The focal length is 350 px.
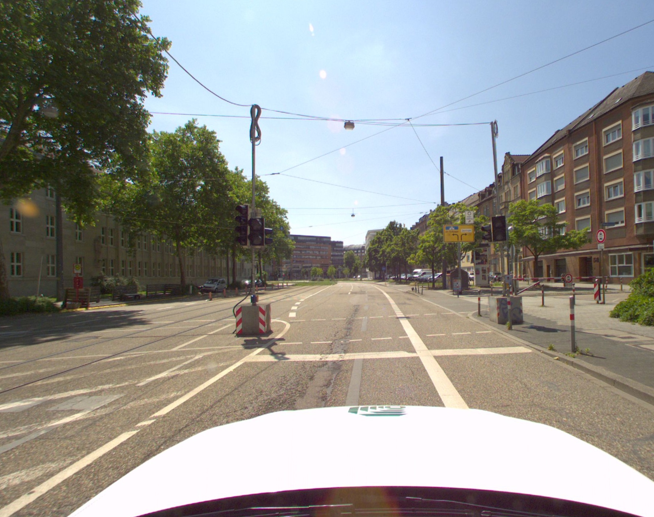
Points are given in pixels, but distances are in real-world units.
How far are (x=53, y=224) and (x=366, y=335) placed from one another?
124ft

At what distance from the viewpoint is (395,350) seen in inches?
272

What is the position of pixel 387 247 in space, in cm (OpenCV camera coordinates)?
(1032, -167, 5733)

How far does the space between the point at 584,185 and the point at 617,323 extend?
3384 centimetres

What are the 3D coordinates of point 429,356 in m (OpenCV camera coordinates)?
(1.91, 1.78, 6.21)

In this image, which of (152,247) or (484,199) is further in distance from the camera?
(484,199)

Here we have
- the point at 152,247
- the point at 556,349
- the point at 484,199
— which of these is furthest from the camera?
the point at 484,199

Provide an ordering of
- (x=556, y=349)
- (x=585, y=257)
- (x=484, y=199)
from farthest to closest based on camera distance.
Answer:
(x=484, y=199), (x=585, y=257), (x=556, y=349)

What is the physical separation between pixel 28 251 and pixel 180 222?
11728 mm

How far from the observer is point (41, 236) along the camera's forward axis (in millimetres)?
34499

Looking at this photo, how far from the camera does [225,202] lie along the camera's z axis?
37589 mm

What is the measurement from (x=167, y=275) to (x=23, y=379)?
53044 mm

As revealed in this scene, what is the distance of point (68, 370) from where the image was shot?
678 cm

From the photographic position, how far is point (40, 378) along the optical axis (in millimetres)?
6229

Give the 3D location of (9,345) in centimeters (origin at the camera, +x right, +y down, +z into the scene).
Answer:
(-790, 221, 1002)

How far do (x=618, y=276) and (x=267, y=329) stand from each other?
117ft

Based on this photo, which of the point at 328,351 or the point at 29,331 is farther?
the point at 29,331

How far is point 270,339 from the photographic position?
8.94 meters

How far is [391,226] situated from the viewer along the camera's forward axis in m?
65.0

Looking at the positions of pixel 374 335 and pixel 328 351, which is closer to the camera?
pixel 328 351

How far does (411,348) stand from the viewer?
7.07 meters

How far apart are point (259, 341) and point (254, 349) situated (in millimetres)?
1003

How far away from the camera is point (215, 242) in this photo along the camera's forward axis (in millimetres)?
46151
